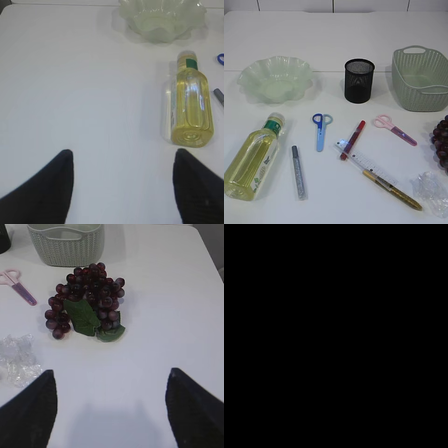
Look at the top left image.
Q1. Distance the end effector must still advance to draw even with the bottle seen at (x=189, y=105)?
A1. 25.1 cm

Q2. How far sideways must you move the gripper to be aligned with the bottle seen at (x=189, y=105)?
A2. 11.1 cm right

